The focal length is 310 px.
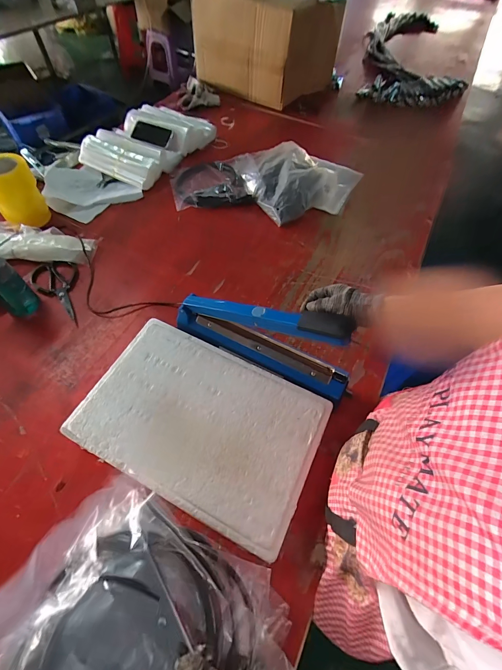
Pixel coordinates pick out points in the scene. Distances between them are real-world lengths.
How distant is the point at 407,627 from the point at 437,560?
156 millimetres

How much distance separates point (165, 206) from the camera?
963 mm

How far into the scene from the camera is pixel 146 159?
993 mm

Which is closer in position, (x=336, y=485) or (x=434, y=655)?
(x=434, y=655)

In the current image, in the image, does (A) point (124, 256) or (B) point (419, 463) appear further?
(A) point (124, 256)

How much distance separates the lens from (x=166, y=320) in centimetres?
76.9

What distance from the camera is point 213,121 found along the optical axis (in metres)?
1.24

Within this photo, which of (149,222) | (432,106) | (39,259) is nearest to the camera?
(39,259)

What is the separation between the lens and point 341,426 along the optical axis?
623mm

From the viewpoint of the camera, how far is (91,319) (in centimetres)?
74.7

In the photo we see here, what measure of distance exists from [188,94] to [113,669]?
5.620ft

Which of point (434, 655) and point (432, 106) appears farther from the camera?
point (432, 106)

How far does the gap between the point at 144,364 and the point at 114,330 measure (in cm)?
17.2

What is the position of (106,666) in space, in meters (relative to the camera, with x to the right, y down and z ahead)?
(-0.172, 0.393, 0.366)

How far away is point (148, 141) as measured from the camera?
43.72 inches

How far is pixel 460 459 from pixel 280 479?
331mm

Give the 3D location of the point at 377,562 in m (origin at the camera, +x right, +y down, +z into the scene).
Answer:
(0.122, 0.221, 0.305)

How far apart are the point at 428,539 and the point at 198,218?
3.014ft

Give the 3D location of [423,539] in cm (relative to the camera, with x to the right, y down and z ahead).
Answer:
(13.3, 15.7, 24.3)

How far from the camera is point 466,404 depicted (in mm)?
272

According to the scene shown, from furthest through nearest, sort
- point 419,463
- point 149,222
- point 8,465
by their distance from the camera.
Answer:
1. point 149,222
2. point 8,465
3. point 419,463

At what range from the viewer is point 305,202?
94.3 cm

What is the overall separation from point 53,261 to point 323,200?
79.6 centimetres
